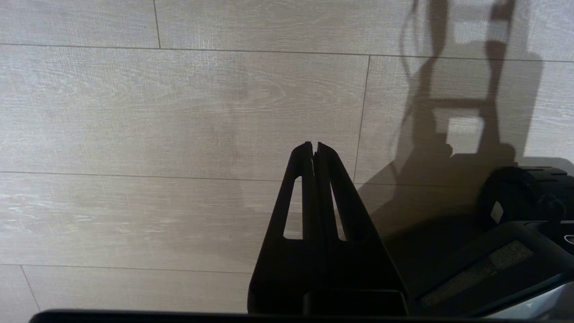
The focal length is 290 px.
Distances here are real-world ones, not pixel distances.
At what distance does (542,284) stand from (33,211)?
2.352 ft

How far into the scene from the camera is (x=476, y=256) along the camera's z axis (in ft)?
0.982

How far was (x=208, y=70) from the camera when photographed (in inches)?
16.07

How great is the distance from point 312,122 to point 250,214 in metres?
0.190

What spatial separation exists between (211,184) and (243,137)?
100mm

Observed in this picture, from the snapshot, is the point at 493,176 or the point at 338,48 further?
the point at 493,176

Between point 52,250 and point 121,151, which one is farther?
point 52,250

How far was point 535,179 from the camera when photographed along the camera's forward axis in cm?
37.7

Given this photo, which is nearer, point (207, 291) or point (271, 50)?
point (271, 50)

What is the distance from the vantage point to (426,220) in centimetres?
49.9

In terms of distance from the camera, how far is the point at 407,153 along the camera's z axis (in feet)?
1.483

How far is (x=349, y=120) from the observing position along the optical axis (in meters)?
0.434

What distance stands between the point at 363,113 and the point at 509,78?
0.672 ft

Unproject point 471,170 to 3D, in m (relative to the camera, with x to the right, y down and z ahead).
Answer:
(0.291, 0.010, 0.460)

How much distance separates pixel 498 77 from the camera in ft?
1.325

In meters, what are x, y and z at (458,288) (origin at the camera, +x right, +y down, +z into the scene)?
(0.172, 0.125, 0.290)

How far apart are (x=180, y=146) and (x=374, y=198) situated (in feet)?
1.064

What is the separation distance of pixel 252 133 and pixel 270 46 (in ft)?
0.412

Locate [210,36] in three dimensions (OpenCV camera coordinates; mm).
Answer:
(-105, -172, 391)

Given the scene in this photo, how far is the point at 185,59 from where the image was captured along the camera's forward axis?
1.324 feet

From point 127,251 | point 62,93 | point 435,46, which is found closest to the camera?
point 435,46

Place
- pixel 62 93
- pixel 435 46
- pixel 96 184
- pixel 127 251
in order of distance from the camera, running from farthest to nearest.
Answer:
pixel 127 251
pixel 96 184
pixel 62 93
pixel 435 46

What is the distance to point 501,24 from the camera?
0.377 metres
